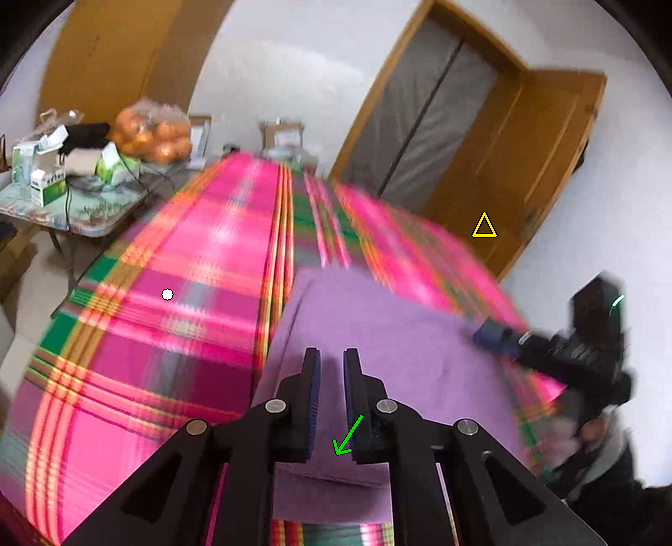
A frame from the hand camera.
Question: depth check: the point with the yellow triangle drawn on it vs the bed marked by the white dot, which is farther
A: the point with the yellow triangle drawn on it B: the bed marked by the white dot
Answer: A

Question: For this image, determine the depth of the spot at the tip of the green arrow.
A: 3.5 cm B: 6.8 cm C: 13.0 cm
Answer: C

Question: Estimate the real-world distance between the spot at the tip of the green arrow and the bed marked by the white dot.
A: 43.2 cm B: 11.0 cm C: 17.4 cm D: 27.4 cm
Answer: C

